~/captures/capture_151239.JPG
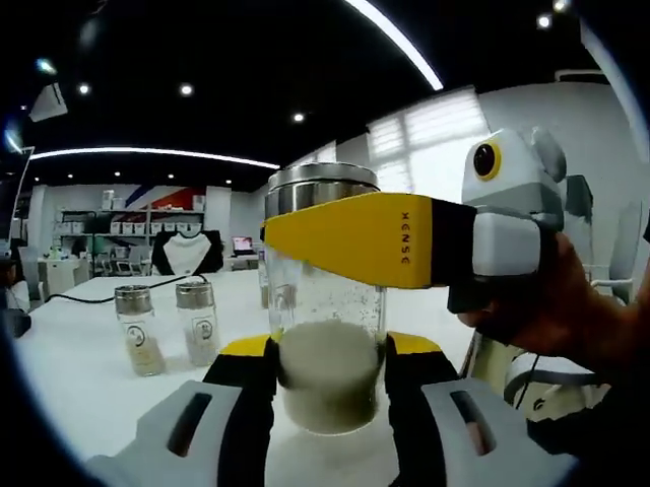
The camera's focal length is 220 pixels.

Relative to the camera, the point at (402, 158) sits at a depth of 8.0 feet.
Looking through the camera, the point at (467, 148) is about 6.0 feet away.
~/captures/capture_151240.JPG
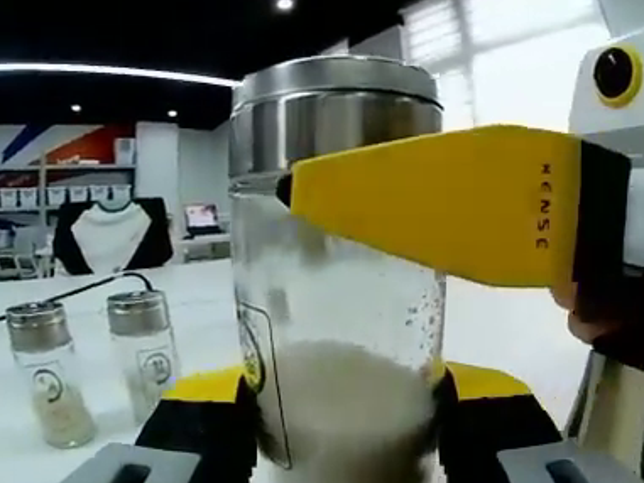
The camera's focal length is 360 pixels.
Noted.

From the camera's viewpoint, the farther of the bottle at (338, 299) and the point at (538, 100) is the point at (538, 100).
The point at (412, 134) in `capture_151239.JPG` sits 7.5 feet from the camera.
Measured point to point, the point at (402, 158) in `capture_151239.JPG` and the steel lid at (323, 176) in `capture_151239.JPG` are 8.9 feet apart.
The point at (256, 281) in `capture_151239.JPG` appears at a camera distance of 2.5 feet.
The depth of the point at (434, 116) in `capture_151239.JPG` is 6.8 feet.
